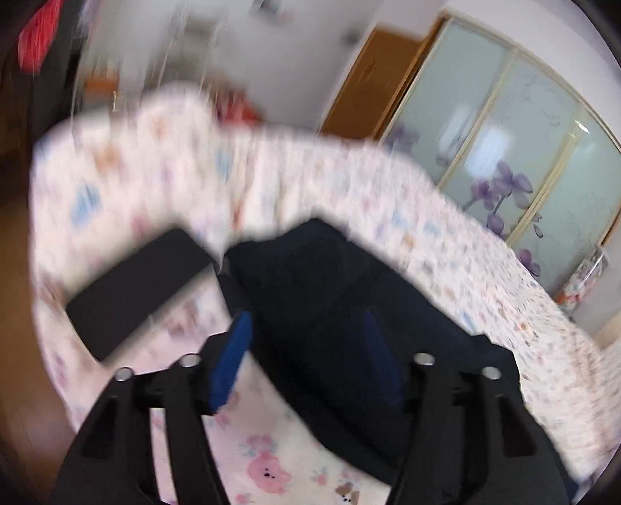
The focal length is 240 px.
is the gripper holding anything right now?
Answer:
doesn't look like it, the jaws are open
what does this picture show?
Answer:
a gripper's black jaws reach over a bed with a printed cover, where a folded dark garment lies next to a flat black object that looks like a phone, with a wardrobe with frosted, flower-decorated doors behind.
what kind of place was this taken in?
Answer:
a bedroom
Is the patterned bedspread near <448, 240> at less than 93 centimeters from the camera? True or false?
Answer:
true
Find the distance between the spot at <207, 234> and the camera. A rough figure will do. Reply in plain English.
Answer:
The depth at the spot at <207, 234> is 22 centimeters.
Estimate the camera's range to the flat black slab near <136, 288>. A rough figure will do. Reply in plain English.
Answer:
The depth at the flat black slab near <136, 288> is 15 centimeters.
Which is nearest the camera out of the dark pants near <349, 296> and the spot at <292, 126>? Reply in plain English.
Answer:
Comparing the dark pants near <349, 296> and the spot at <292, 126>, the smaller distance from the camera belongs to the dark pants near <349, 296>.
